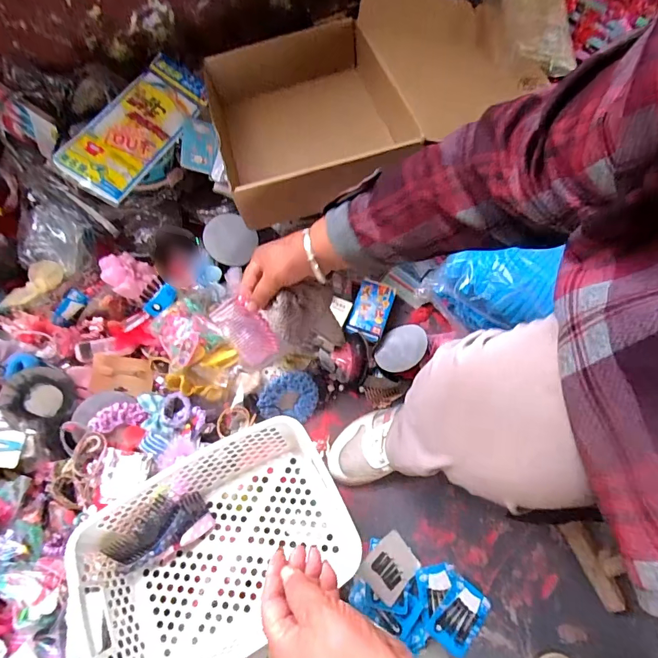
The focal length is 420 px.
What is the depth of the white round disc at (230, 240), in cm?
71.4
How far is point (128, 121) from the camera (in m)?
0.676
